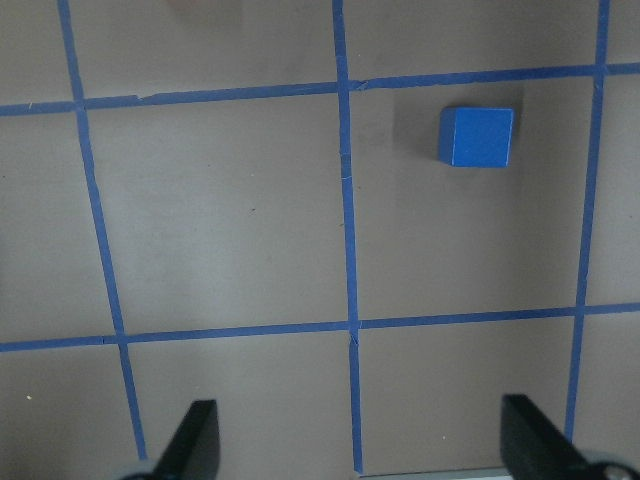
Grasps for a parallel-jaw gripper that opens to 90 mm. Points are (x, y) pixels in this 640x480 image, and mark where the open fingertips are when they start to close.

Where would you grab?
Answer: [[427, 154], [514, 117]]

